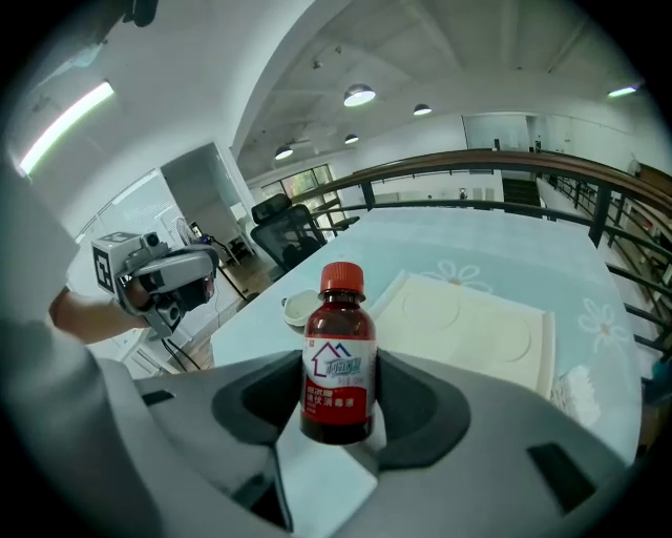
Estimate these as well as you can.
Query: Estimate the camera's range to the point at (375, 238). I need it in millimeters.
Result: 598 millimeters.
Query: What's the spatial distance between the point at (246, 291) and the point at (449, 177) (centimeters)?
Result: 690.1 centimeters.
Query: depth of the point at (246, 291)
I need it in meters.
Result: 2.491 meters.
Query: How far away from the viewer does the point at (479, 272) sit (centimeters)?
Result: 29.3 centimeters.
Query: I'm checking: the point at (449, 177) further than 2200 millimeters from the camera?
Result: Yes.
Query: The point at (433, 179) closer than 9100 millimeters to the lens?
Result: Yes.
